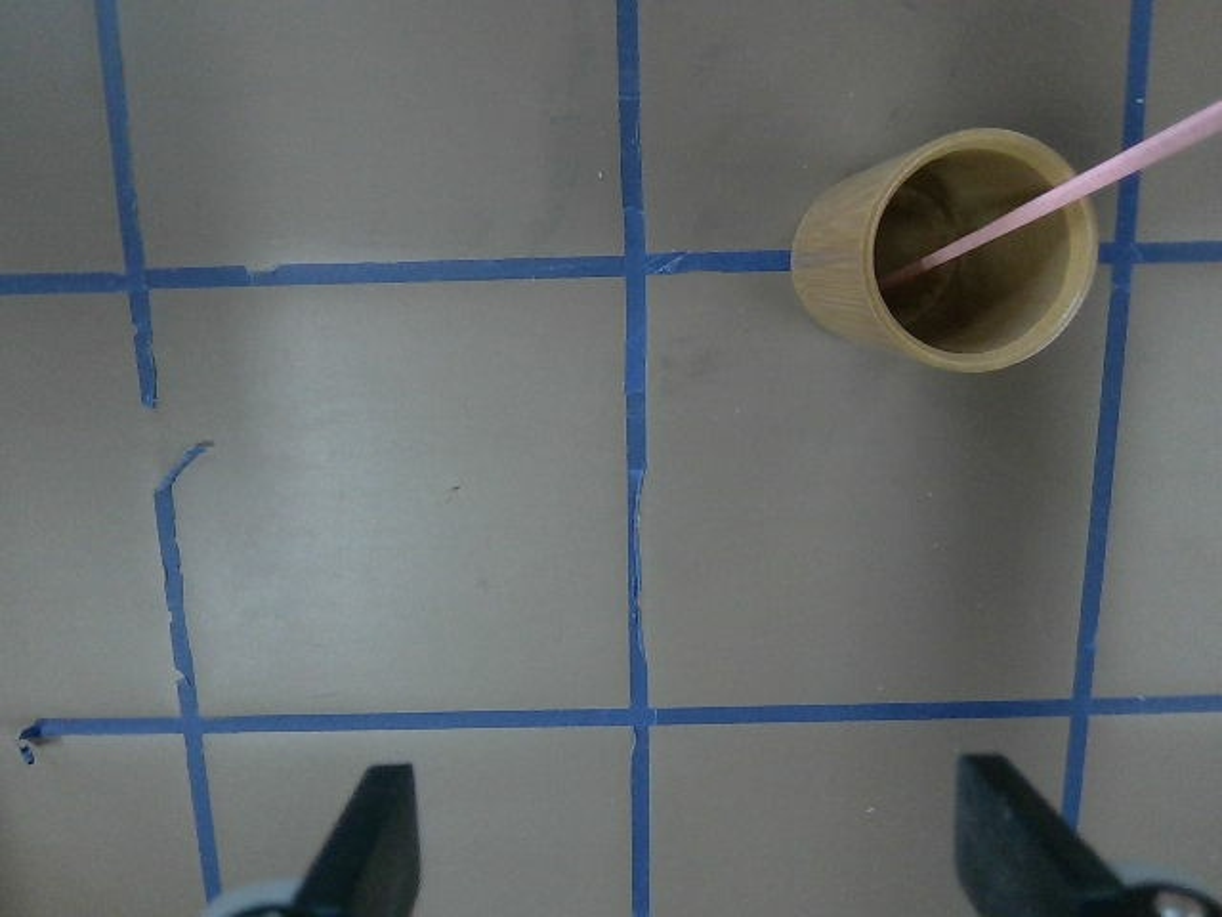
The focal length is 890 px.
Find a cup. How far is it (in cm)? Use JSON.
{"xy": [986, 310], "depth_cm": 37.8}
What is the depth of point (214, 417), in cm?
45.1
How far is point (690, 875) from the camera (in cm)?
50.3
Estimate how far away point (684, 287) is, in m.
0.436
